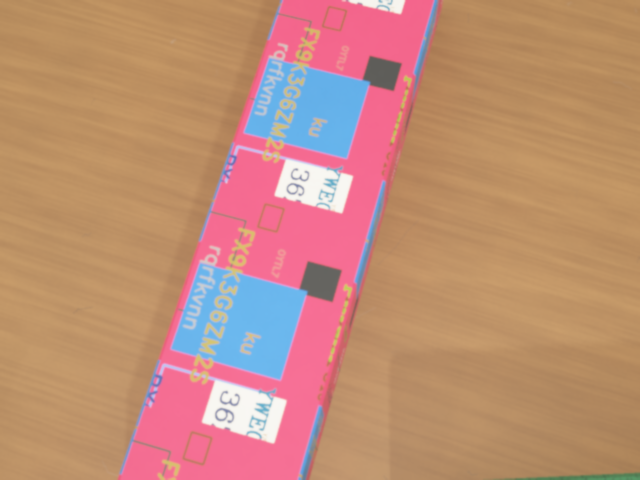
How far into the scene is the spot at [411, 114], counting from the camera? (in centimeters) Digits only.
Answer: 29.5
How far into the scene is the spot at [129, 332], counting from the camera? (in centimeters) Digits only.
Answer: 27.9
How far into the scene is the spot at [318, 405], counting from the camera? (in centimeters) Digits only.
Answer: 23.6
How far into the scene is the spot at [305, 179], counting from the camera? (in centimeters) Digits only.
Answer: 25.5
